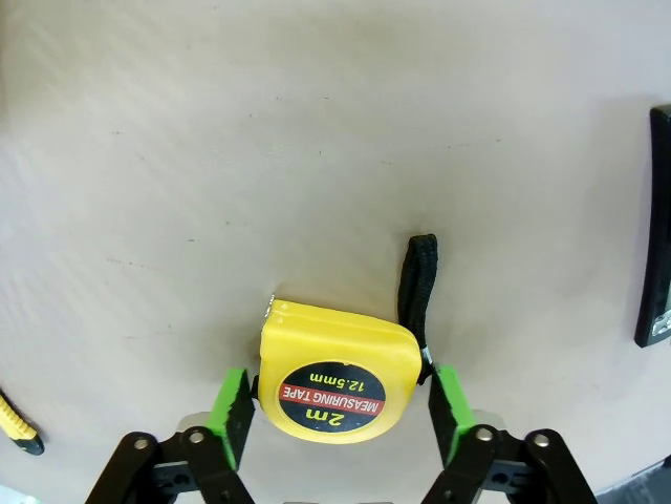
foreground pick, the spot at <137, 334> vs the yellow-and-black tape measure near <338, 383>: the yellow-and-black tape measure near <338, 383>
Euclidean the yellow-and-black tape measure near <338, 383>–the spot at <599, 219>: 11.1 cm
depth to the spot at <38, 380>: 17.4 cm
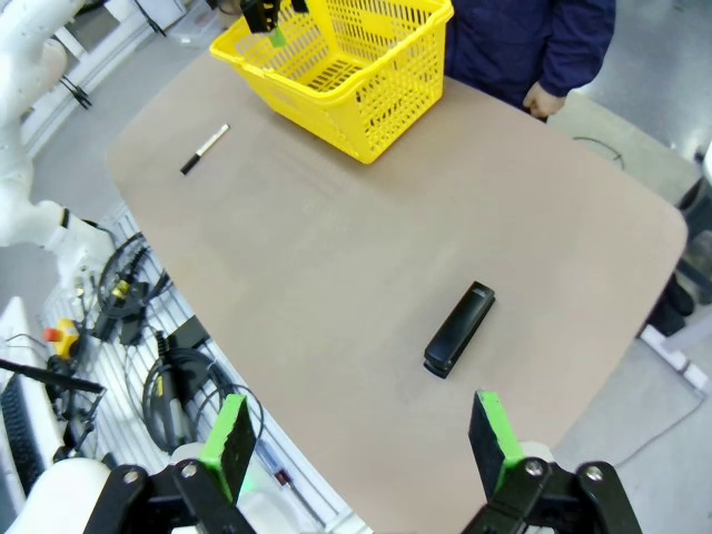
foreground pick, the marker near <206, 148> vs the spot at <156, 335>: the spot at <156, 335>
Euclidean the stapler near <458, 328>–the basket near <378, 78>: 32.9 cm
depth to the stapler near <458, 328>: 43.9 cm
